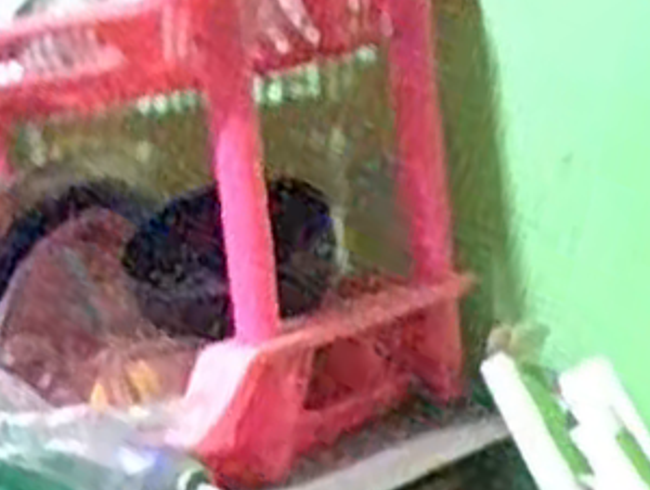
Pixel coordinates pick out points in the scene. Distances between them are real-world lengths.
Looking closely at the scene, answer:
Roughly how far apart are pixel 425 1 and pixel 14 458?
48.1cm

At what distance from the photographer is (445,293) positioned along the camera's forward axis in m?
1.13

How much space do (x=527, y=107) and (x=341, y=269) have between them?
0.17 m

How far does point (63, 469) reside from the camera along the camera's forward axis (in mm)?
862

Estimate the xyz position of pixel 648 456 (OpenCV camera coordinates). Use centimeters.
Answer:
(21.2, 13.9, 108.3)

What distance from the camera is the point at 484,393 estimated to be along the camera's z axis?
112.7 centimetres

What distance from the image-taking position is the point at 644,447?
1.08 metres

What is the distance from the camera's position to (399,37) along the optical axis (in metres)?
1.17

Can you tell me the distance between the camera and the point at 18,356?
1128 millimetres

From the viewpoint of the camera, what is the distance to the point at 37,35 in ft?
3.41

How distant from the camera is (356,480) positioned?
3.298 ft

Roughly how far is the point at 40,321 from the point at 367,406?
0.778ft

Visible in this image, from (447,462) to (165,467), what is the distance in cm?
22.7

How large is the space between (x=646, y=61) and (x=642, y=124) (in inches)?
1.59

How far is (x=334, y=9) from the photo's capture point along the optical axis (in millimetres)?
1148

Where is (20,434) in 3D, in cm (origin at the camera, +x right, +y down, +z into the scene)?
(-16.0, 9.9, 85.0)

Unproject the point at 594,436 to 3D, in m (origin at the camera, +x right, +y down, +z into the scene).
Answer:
(0.174, 0.125, 1.071)
